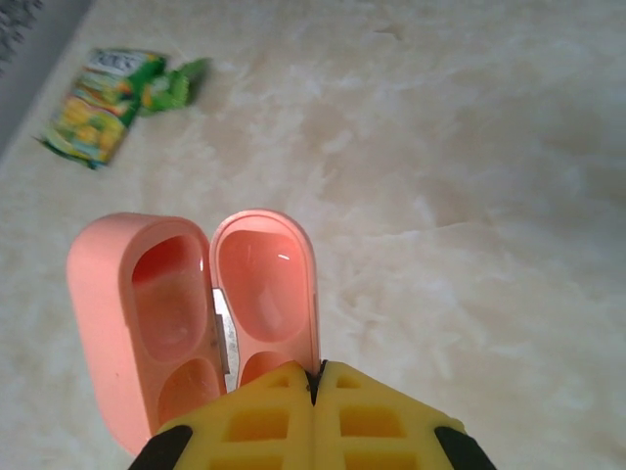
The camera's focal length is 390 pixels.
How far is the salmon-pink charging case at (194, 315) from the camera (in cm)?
8.2
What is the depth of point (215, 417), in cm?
6.6
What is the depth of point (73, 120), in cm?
43.0
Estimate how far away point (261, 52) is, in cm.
37.3
